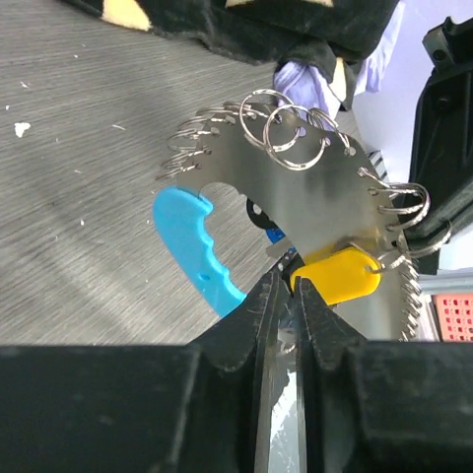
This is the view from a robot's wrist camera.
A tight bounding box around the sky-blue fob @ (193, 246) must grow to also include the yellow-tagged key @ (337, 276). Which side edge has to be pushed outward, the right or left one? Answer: Right
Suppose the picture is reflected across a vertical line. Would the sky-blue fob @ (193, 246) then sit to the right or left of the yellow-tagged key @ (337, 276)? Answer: Right
